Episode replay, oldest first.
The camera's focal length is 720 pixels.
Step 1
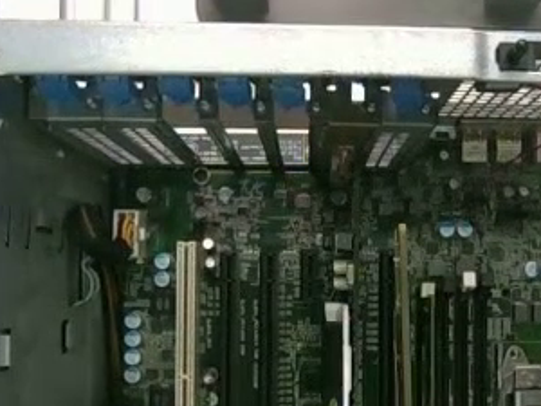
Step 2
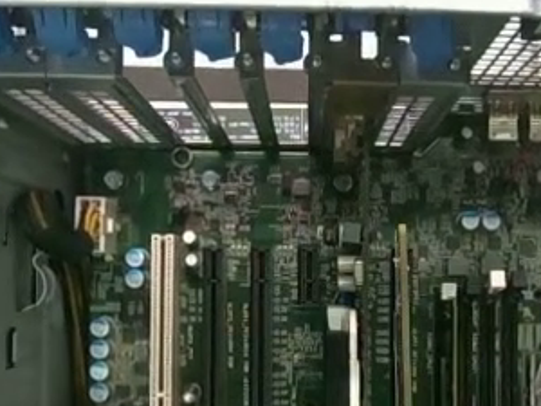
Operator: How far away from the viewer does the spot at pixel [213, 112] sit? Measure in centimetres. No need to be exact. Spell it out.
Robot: twenty-six centimetres
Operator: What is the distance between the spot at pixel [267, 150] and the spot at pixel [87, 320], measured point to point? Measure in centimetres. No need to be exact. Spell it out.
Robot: eleven centimetres
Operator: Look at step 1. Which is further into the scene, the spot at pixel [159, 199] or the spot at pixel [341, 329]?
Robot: the spot at pixel [159, 199]
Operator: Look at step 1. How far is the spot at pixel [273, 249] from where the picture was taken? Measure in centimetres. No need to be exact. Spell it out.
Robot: thirty-seven centimetres
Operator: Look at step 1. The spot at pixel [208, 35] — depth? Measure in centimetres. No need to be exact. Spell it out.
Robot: twenty-three centimetres
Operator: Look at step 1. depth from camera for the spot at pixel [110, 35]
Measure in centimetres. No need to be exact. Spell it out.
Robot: twenty-three centimetres
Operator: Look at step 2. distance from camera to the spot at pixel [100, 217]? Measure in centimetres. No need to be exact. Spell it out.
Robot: thirty centimetres
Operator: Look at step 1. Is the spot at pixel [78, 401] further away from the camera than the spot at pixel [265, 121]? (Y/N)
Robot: Y
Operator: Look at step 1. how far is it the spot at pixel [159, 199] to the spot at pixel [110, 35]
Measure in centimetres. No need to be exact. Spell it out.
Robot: sixteen centimetres
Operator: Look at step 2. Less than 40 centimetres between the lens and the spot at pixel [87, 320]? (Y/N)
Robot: Y
